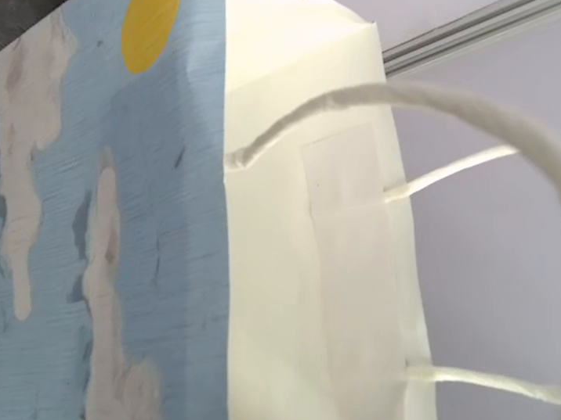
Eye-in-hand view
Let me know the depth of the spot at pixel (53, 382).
16.4cm

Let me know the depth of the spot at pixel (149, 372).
13.5cm

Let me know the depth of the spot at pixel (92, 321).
15.4cm

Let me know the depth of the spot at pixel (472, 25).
79.7cm

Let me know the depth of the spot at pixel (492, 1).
77.9cm

